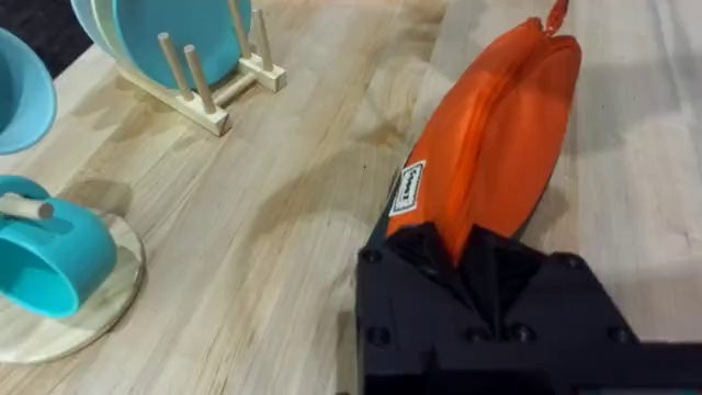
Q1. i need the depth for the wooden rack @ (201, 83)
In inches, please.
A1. about 11.5 inches

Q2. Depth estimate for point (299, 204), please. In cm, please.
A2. about 29.0 centimetres

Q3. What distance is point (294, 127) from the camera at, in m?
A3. about 0.332 metres

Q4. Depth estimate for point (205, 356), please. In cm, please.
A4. about 23.1 centimetres

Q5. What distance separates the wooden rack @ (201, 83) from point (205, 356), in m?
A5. about 0.188 metres

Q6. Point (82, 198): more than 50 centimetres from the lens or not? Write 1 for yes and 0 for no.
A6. 0

